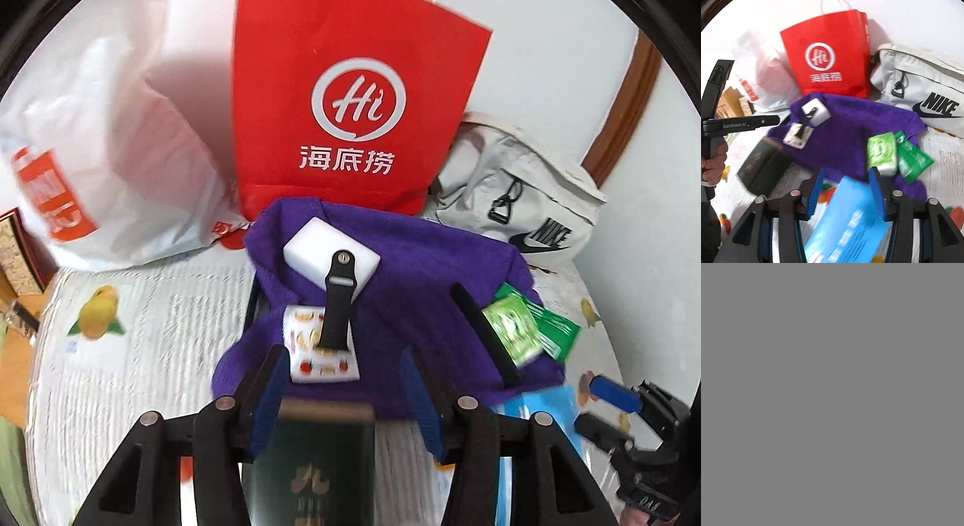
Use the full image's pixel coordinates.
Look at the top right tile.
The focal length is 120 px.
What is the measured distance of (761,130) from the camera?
396 millimetres

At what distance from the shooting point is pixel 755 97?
37.5 cm

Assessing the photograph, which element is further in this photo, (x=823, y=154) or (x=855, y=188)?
(x=823, y=154)

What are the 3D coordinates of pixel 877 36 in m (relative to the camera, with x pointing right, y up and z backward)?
(0.128, 0.299, -0.285)

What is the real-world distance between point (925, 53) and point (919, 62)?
0.032 m

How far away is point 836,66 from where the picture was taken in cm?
30.0

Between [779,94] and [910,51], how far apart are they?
0.402 meters

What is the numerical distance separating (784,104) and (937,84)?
45.6 cm

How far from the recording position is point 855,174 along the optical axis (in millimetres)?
219

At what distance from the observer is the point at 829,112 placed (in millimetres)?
359

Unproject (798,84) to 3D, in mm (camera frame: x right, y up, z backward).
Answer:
(-129, 174, -427)

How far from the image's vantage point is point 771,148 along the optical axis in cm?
23.6

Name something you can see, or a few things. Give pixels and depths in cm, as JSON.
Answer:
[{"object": "green sachet", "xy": [913, 160], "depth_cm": 16.7}, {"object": "off-white Nike bag", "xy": [934, 87], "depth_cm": 18.7}, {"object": "fruit-printed sachet", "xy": [797, 142], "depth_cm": 30.5}, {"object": "purple towel", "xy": [848, 137], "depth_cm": 28.3}, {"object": "blue packet", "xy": [850, 222], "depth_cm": 12.1}, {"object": "green tissue pack", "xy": [881, 154], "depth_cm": 20.0}]

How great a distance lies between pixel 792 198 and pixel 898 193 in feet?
0.228

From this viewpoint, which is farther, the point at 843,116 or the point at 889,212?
the point at 843,116

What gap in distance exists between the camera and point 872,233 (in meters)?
0.106

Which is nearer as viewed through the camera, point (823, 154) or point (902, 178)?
point (902, 178)

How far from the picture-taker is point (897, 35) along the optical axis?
0.257 meters
